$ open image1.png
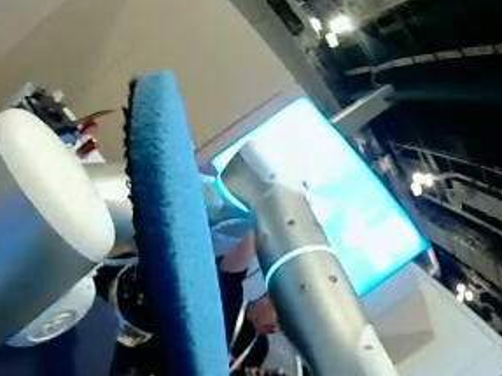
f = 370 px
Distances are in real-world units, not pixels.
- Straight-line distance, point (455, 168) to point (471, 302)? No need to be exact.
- Best guess: 2.6 m.
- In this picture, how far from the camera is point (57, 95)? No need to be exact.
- 1.8 m or so.
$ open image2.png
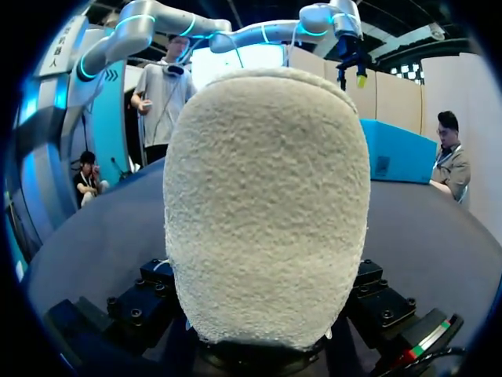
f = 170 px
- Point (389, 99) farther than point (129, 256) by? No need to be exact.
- Around 1.4 m, I think.
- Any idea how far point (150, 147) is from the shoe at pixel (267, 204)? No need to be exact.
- Roughly 1.1 m in a straight line.
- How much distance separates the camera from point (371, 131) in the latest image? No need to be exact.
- Looks like 0.3 m.
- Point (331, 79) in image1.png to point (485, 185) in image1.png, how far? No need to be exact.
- Around 3.2 m.
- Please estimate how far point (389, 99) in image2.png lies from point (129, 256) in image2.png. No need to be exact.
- My estimate is 2.8 m.
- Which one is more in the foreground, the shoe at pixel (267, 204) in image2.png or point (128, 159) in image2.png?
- It's the shoe at pixel (267, 204) in image2.png.
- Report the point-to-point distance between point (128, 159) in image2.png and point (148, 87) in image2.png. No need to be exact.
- approx 1.8 m
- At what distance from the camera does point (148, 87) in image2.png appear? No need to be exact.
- Somewhere near 0.7 m.
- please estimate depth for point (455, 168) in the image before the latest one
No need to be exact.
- Looks like 5.6 m.
